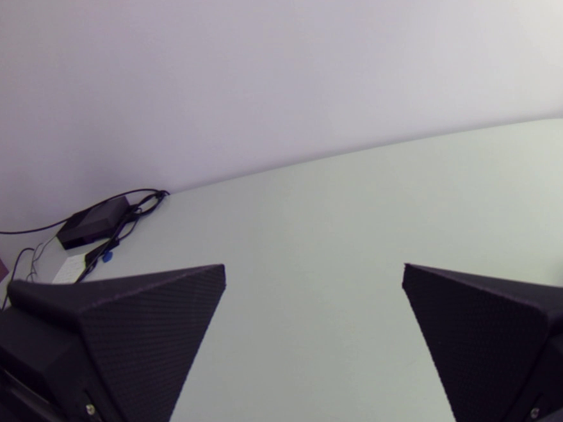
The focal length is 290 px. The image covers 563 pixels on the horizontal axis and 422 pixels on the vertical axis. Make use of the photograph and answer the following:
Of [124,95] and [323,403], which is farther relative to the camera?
[124,95]

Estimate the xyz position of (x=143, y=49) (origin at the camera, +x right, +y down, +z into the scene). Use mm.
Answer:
(-332, -366, 548)

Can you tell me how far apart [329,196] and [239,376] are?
35.7 centimetres

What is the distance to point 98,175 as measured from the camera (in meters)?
0.742

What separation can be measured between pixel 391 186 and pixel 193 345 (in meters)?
0.491

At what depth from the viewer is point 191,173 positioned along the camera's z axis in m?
0.728

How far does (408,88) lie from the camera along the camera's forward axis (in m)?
0.579

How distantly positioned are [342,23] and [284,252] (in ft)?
1.559

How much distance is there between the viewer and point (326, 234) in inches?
17.71

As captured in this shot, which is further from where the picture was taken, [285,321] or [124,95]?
[124,95]

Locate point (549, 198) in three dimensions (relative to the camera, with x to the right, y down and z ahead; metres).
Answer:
(0.447, -0.015, 0.335)

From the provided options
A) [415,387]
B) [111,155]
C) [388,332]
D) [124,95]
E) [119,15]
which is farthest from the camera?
[111,155]

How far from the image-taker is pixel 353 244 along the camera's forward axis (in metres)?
0.414

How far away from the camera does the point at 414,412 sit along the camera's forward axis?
0.198 metres

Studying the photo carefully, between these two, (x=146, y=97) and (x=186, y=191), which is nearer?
(x=146, y=97)

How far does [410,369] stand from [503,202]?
0.322 meters

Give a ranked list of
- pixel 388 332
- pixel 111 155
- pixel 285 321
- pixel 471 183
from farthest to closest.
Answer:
pixel 111 155
pixel 471 183
pixel 285 321
pixel 388 332

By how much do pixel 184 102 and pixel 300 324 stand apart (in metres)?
0.545

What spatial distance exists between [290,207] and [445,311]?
478 millimetres

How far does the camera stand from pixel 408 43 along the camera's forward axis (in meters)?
0.519

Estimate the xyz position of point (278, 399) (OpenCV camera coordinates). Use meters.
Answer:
(-0.008, 0.193, 0.254)

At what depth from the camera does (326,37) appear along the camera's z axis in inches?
20.81

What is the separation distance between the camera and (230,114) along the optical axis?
0.637 m
